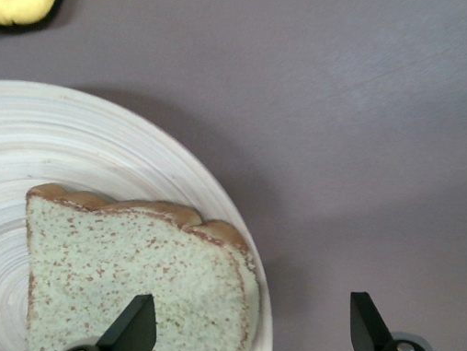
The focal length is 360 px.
The gripper is, relative to the bread at (136, 281) in this image, on the right.
For the plate at (98, 147) to be centred across the width of the image, it must move to the right.
The answer for where the plate at (98, 147) is vertically in the image relative to the bread at (136, 281) is up.
